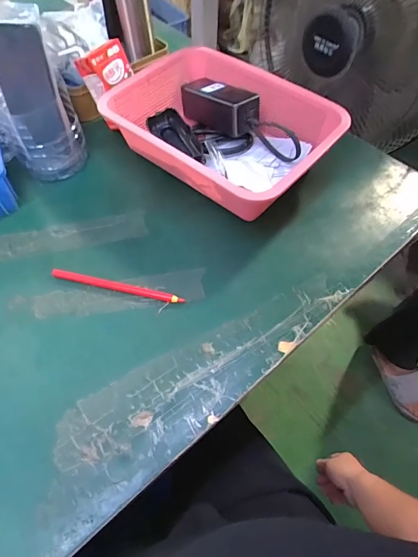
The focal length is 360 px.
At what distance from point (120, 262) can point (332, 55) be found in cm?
47.8

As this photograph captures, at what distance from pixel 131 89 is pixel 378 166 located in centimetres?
38.5

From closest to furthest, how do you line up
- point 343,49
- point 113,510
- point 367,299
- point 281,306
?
point 113,510, point 281,306, point 343,49, point 367,299

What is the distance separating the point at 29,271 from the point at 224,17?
193.8cm

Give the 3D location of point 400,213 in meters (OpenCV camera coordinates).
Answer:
(0.262, -0.089, 0.498)

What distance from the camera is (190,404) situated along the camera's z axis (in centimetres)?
37.1

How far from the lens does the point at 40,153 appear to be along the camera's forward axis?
51.0 centimetres

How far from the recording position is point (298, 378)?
3.644 feet

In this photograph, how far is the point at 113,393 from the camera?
0.376 metres

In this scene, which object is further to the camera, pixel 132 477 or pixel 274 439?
pixel 274 439

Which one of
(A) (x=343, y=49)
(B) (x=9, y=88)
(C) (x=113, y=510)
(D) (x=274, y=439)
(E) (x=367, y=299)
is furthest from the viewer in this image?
(E) (x=367, y=299)

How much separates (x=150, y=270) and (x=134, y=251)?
0.037 metres

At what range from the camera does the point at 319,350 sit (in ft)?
3.715

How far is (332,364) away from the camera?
1130 mm

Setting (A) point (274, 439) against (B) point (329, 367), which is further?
(B) point (329, 367)

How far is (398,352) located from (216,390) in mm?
901

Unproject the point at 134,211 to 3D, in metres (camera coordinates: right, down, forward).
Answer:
(-0.102, -0.092, 0.498)

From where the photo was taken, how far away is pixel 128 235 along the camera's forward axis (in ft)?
1.583

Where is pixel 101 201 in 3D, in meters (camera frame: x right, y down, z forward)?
(-0.152, -0.109, 0.513)

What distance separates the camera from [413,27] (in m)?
0.562

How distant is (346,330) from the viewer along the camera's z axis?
1.156 m

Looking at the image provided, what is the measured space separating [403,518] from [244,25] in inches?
79.17

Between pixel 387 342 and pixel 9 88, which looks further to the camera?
pixel 387 342
